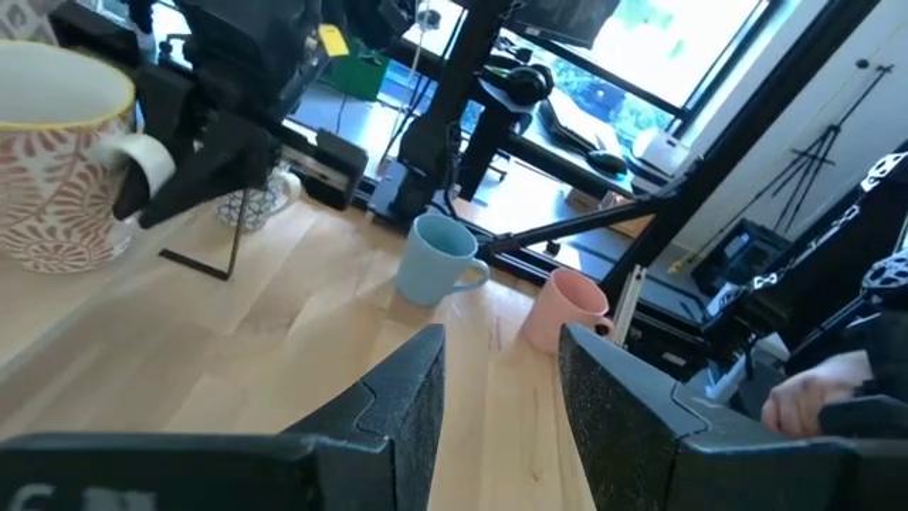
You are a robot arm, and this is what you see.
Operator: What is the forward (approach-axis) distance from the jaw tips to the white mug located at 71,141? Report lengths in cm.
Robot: 12.1 cm or so.
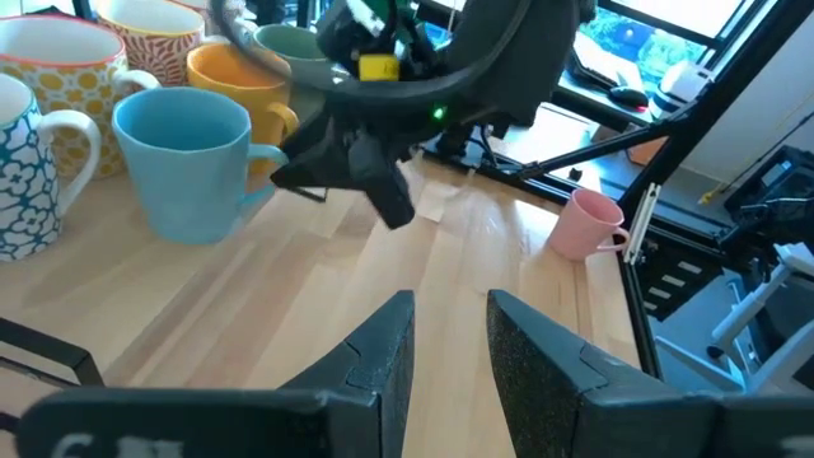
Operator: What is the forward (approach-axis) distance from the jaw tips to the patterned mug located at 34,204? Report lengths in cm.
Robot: 15.8 cm or so.
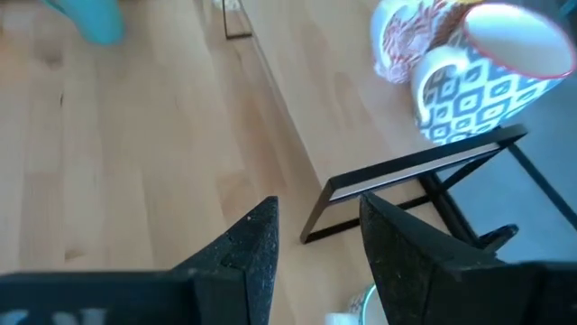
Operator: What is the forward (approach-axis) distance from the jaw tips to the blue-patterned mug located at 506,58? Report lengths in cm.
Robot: 13.6 cm or so.
